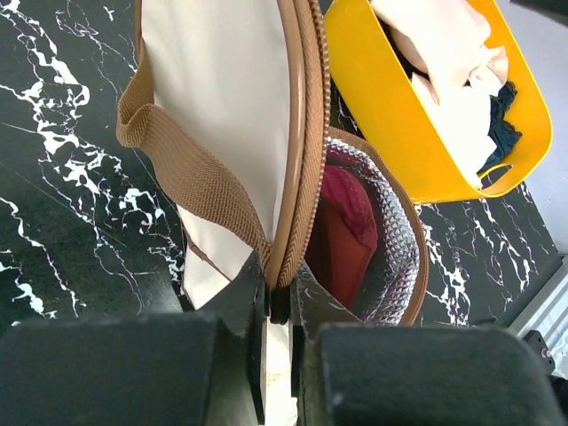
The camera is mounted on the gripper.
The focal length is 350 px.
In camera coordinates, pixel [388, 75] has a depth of 37.3 cm.
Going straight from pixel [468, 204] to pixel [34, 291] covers 55.7 cm.
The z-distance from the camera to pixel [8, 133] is 30.4 cm.
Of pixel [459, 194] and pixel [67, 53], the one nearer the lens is pixel [67, 53].
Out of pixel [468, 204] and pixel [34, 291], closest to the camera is pixel [34, 291].
